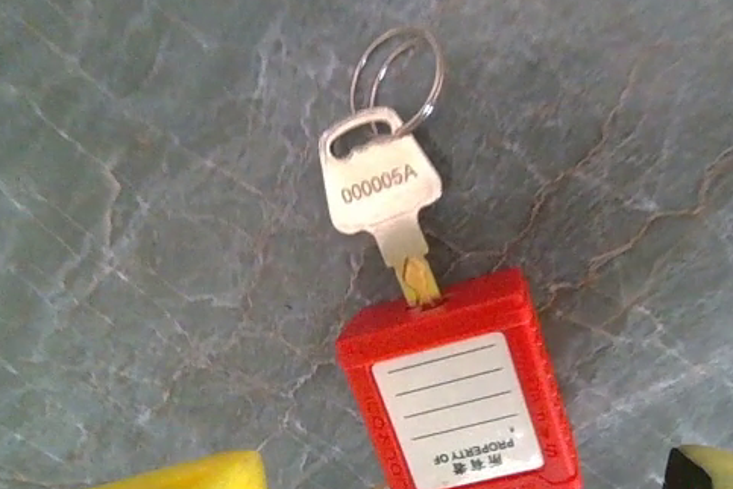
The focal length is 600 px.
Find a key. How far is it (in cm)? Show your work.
Position in the image: (377, 187)
Edge pixels: (370, 108), (398, 280)
Size in pixels = √((398 − 370)² + (280 − 108)²) = 174 px
Actual size ≈ 3.5 cm
Depth = focal length × actual size ÷ size in pixels = 600 × 3.5 ÷ 174 = 12.1 cm
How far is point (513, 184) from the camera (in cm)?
12.5
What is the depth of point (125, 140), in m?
0.132
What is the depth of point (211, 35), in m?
0.124
